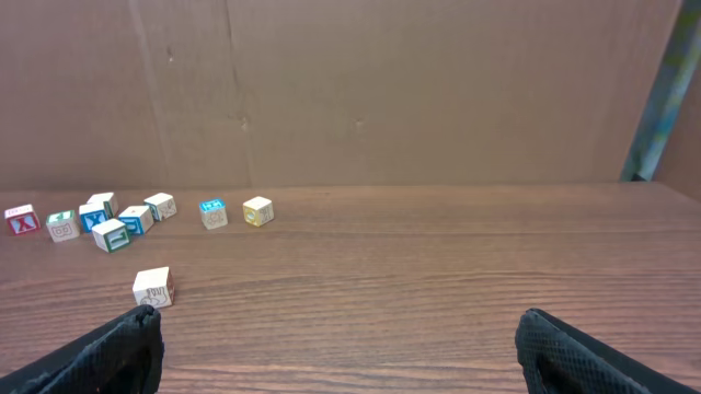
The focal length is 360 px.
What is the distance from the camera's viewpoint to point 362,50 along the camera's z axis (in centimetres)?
54.1

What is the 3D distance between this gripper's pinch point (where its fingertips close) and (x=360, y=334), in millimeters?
254

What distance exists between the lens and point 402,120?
1.927ft

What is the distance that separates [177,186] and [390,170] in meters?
0.387

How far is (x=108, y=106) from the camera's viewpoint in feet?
1.925

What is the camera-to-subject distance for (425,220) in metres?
0.521

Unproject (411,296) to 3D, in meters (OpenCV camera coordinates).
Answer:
(0.067, 0.106, 0.375)

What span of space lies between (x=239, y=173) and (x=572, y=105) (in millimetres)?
570

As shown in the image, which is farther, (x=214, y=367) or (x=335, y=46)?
(x=335, y=46)

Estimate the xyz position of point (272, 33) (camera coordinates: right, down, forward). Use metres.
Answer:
(-0.113, -0.244, 0.532)

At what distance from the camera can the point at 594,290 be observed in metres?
0.378

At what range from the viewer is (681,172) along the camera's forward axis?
0.583 m

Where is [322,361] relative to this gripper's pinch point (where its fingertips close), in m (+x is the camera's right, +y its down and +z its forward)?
(-0.021, 0.108, 0.209)

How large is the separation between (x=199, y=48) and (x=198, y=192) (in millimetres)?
237

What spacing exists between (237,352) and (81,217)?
342mm

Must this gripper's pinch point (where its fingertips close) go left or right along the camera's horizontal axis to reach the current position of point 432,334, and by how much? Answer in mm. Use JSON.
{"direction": "right", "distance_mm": 79}

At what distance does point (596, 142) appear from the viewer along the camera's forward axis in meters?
0.598

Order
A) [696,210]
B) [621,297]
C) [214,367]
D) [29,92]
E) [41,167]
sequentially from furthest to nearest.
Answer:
[41,167] → [29,92] → [696,210] → [621,297] → [214,367]

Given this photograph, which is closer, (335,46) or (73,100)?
(335,46)

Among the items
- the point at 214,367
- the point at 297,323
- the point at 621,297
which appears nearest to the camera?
the point at 214,367

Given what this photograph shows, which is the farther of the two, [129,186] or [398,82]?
[129,186]

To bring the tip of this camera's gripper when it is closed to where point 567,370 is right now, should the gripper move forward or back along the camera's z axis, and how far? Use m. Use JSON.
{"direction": "back", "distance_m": 0.020}

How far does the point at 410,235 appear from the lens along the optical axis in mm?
483

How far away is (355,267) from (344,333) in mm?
101

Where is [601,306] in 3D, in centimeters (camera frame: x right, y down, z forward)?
(25.7, 11.3, 35.6)

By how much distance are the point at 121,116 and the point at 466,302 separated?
0.604 metres

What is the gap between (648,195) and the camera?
584 millimetres
